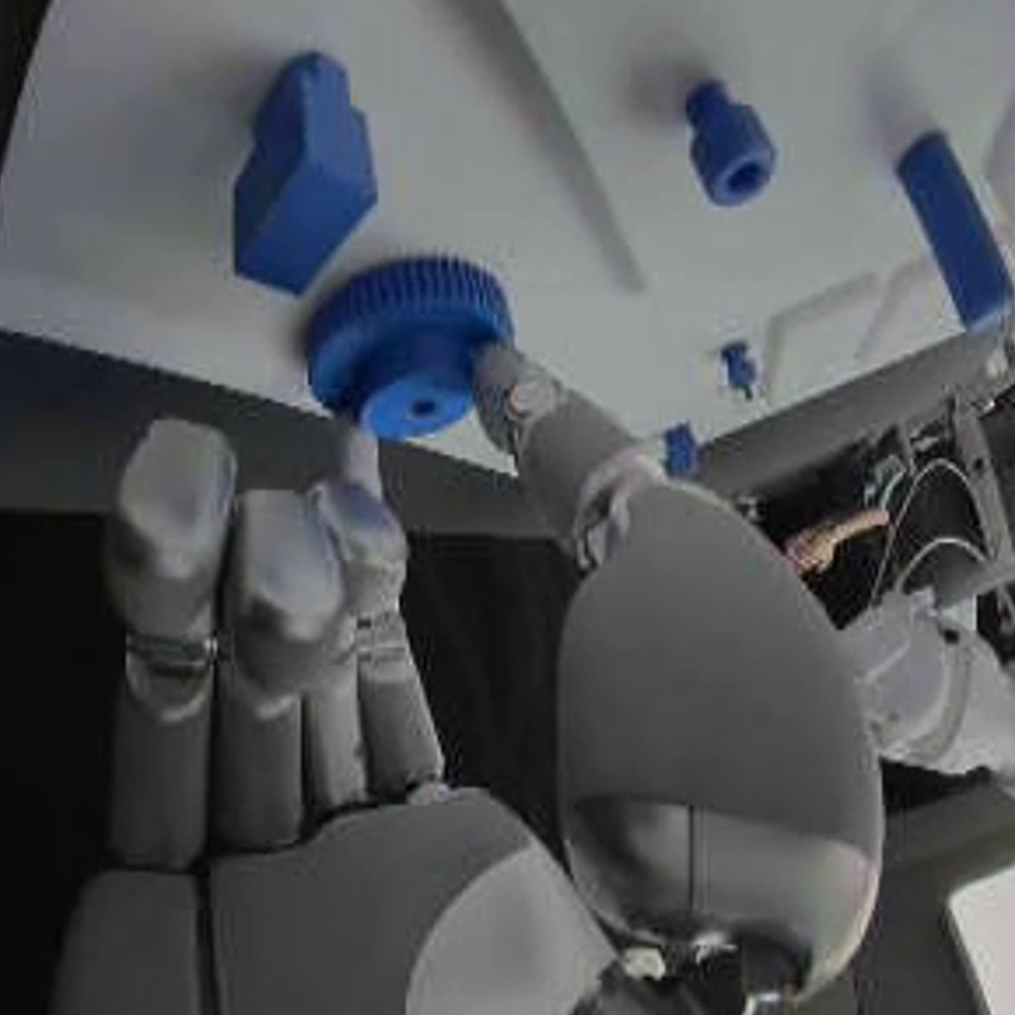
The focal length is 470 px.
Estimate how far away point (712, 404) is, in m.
0.26
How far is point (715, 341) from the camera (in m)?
0.18
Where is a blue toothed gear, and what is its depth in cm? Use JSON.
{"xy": [393, 348], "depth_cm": 11.5}
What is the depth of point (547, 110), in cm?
7.7
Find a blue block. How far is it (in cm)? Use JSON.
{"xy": [306, 176], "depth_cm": 5.2}
